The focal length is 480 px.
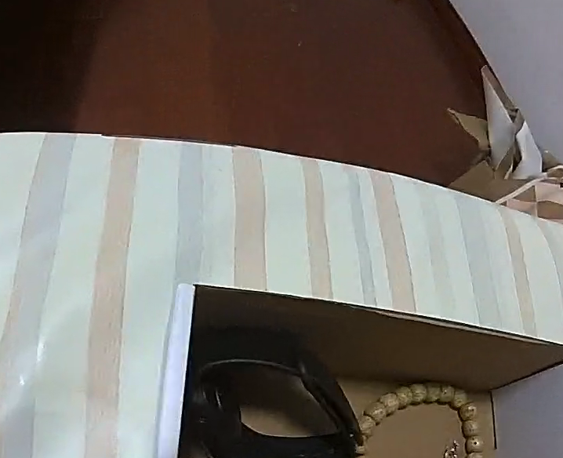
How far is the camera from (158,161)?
0.799 feet

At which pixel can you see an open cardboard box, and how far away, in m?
[544, 441], 0.185 m

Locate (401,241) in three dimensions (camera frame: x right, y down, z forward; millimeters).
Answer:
(67, 5, 263)

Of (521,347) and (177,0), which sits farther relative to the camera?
(177,0)

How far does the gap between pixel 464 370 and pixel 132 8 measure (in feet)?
3.617

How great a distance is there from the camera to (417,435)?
0.672ft

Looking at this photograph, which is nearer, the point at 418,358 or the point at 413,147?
the point at 418,358

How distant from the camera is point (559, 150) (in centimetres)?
95.5

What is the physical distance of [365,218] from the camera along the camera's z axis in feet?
0.862

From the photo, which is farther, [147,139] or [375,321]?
[147,139]

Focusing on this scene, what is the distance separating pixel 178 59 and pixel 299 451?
3.036 ft

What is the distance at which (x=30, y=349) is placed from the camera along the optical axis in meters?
0.175

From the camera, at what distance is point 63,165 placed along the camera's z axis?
227 millimetres

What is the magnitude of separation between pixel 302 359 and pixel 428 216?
153 mm

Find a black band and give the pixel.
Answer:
(270, 401)

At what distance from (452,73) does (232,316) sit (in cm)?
130.8

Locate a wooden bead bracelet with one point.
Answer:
(419,456)

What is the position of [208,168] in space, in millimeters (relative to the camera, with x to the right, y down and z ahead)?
(-37, -32, 249)

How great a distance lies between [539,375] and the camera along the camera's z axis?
0.199 meters

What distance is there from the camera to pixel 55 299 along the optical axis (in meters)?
0.190
